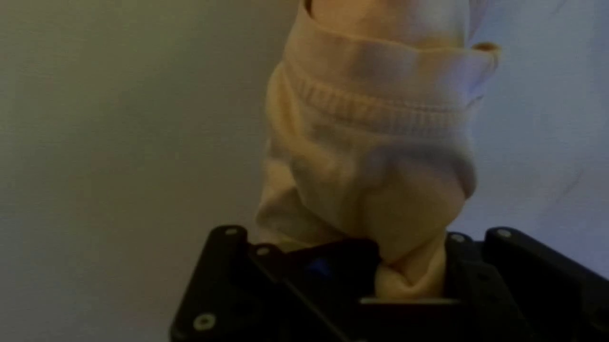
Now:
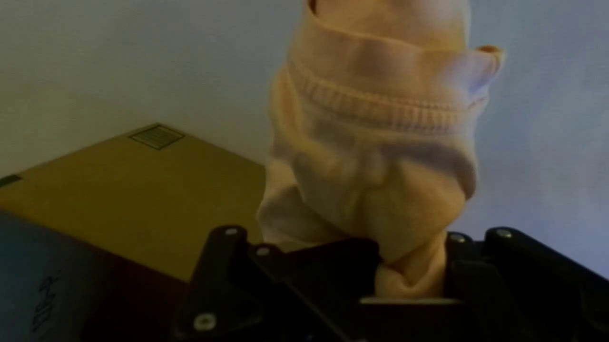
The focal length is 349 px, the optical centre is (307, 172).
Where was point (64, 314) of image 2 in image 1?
out of view
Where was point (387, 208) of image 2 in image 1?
moved
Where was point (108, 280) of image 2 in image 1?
out of view
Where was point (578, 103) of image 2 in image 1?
out of view
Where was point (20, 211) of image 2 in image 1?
out of view
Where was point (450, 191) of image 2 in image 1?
moved
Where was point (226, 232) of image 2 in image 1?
on the gripper
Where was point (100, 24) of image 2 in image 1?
out of view
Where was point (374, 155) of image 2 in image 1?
moved
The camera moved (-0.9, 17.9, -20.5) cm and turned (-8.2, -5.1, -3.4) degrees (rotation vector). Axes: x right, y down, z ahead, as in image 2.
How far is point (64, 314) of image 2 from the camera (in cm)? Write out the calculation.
Same point in image 1: out of view, so can't triangulate
Estimated depth ≈ 40.2 cm
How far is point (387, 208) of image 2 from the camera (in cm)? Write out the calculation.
Same point in image 1: it moved, so can't triangulate
Estimated depth ≈ 12.1 cm
